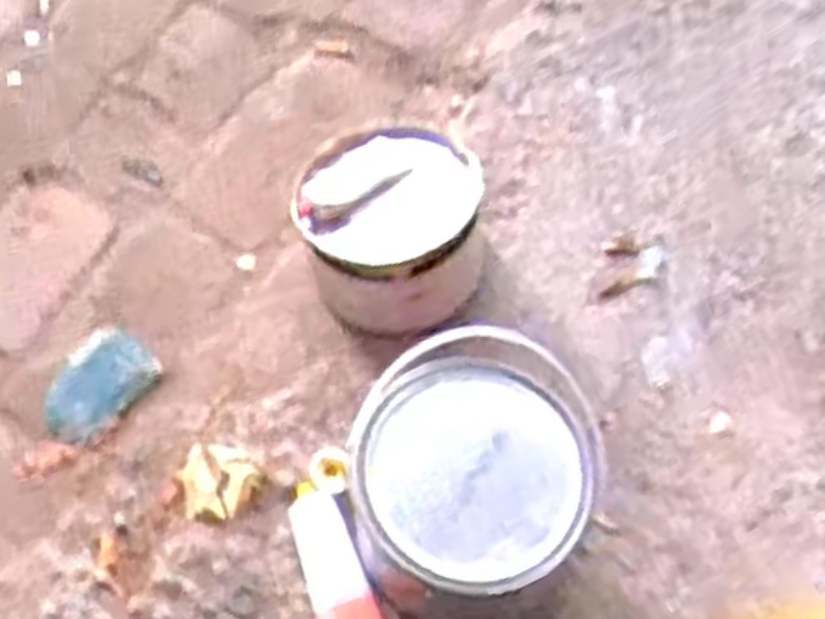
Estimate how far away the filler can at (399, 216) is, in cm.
88.2
